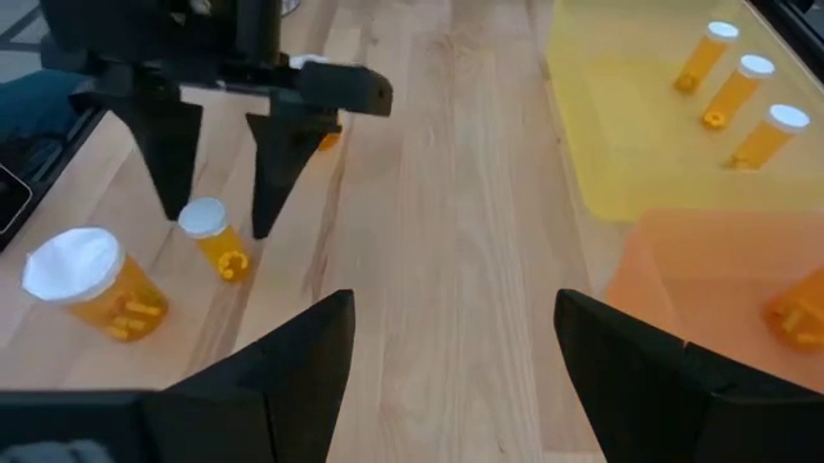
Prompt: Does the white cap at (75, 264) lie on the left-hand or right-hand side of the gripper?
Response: left

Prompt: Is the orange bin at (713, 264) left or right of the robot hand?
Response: right

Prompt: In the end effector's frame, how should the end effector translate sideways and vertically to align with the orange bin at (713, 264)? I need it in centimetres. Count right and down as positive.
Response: [19.6, 6.4]

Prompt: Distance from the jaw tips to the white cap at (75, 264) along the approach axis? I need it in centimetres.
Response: 10.1

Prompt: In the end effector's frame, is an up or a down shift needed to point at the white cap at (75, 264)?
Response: down

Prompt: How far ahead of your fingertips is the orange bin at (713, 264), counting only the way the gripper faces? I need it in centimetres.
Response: 16.4

